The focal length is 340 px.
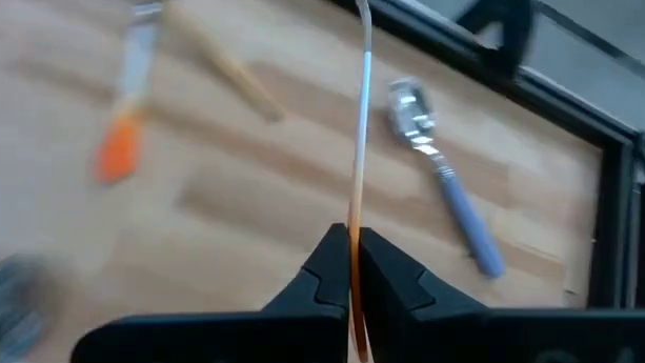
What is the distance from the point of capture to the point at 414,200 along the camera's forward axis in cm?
25.4

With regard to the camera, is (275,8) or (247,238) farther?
(275,8)

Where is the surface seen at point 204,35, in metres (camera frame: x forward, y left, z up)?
(0.232, 0.080, 0.099)

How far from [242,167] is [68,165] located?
0.097 metres

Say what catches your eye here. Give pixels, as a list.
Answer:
- orange-handled spoon [360, 149]

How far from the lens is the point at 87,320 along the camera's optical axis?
183mm

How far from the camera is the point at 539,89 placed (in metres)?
0.293

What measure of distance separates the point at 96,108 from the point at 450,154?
248 millimetres

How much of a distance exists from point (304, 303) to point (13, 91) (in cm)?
23.0

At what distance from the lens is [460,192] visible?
0.853ft

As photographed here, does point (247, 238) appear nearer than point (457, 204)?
Yes

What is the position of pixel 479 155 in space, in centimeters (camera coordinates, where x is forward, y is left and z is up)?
(27.8, -12.9, 2.2)

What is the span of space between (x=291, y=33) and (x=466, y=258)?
0.701 ft

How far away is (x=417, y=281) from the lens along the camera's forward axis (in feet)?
0.225

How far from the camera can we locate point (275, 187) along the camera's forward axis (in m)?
0.226

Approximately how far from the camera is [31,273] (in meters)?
0.180

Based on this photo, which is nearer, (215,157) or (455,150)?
(215,157)

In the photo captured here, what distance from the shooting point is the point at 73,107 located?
20.1 cm
